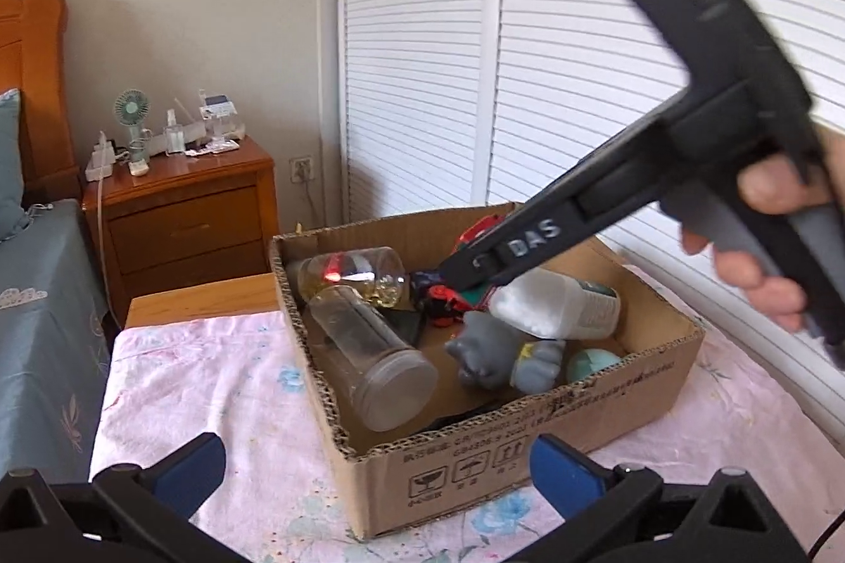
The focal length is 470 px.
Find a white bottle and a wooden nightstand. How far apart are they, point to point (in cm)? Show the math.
White bottle: at (557, 306), depth ≈ 28.7 cm
Wooden nightstand: at (181, 224), depth ≈ 104.0 cm
Gap across the image ≈ 62.7 cm
Depth gap = 104.0 − 28.7 = 75.3 cm
Distance = √(gap across the image² + depth gap²) = √(62.7² + 75.3²) = 98.0 cm
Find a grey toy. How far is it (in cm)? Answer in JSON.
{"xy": [493, 353], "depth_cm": 28.6}
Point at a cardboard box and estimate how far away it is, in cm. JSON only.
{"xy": [517, 458], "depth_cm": 24.2}
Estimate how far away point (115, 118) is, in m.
1.108
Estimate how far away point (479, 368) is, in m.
0.283
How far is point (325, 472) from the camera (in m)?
0.281
